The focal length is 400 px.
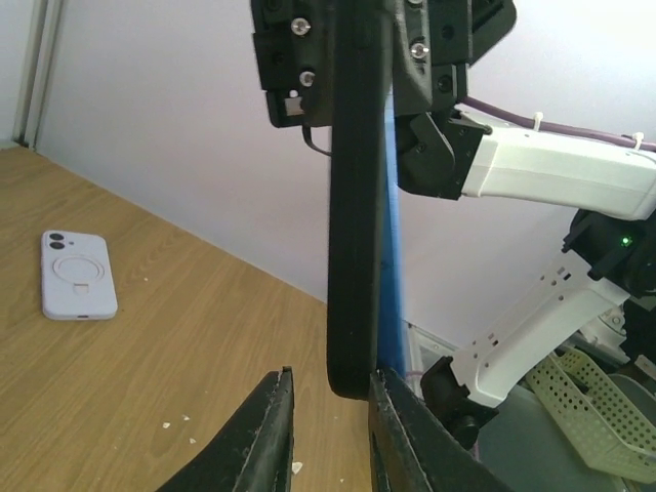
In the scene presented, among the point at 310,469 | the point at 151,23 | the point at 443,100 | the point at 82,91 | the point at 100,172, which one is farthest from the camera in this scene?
the point at 100,172

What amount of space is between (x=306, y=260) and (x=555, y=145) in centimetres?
52.7

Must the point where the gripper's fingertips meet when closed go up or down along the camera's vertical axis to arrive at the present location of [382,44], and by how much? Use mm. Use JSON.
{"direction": "up", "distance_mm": 76}

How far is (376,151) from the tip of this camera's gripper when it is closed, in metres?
0.057

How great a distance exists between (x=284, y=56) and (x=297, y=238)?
573mm

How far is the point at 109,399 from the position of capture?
0.406 meters

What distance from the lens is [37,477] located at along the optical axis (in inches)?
12.86

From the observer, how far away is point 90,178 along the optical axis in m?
0.743

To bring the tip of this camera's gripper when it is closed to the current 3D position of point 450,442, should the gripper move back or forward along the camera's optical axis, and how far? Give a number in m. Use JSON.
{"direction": "back", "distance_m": 0.035}

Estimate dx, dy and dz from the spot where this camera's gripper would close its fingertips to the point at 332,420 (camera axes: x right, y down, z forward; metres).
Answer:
(0.007, 0.193, 0.438)

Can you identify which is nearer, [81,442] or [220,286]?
[81,442]

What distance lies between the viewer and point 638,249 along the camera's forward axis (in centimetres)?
35.5

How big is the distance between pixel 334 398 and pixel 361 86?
542mm

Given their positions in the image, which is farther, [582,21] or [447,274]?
[447,274]

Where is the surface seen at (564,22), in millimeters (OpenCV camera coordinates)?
(342, -328, 572)

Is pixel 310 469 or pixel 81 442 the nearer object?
pixel 81 442

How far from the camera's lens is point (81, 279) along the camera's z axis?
49.3 cm

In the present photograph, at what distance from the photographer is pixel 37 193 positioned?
1.944ft

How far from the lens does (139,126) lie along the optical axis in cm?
69.3

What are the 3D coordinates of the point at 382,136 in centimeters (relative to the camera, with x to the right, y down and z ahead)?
(1.2, -2.3, 8.3)

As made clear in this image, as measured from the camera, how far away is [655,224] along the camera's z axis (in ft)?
1.129

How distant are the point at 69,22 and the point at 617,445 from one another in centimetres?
115.2

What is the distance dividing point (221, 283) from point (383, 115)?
59.6cm

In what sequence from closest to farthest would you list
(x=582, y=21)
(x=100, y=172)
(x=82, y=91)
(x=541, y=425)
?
(x=582, y=21)
(x=82, y=91)
(x=100, y=172)
(x=541, y=425)

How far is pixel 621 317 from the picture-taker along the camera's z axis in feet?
4.265

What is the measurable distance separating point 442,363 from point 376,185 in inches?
18.67

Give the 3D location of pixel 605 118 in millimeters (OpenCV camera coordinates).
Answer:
(439, -208, 626)
